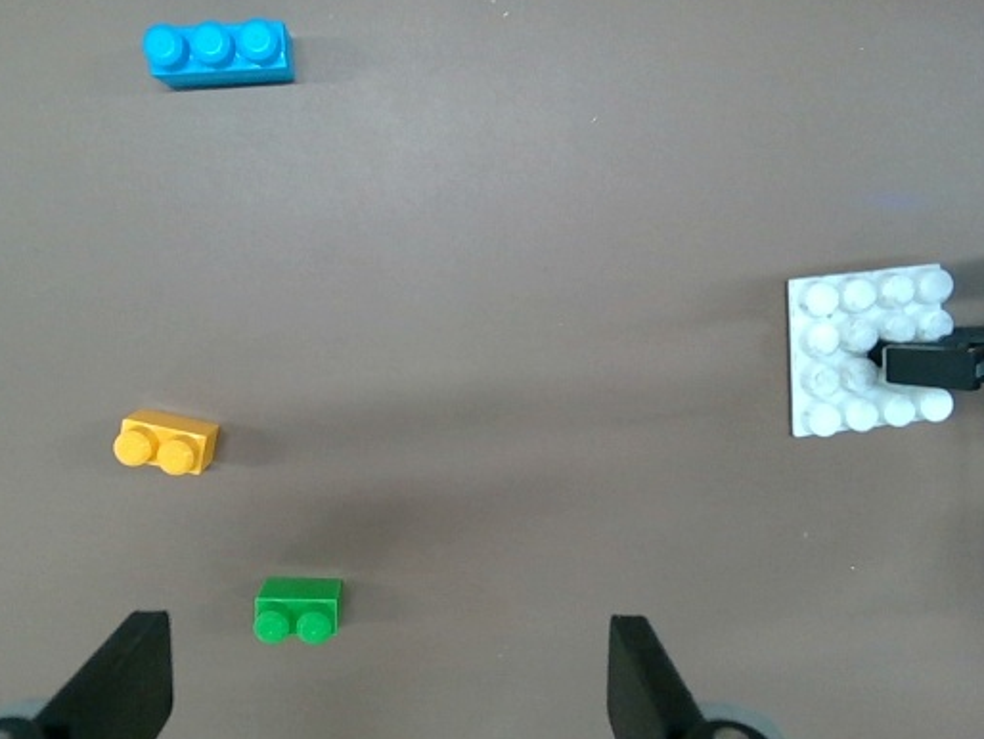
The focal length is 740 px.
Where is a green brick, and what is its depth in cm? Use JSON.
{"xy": [301, 609], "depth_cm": 56.9}
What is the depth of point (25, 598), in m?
0.600
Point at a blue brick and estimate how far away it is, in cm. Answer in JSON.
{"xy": [211, 54], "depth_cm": 50.1}
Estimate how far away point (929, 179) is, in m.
0.584
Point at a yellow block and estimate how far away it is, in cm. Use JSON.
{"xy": [173, 443], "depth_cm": 53.7}
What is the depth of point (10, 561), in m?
0.595
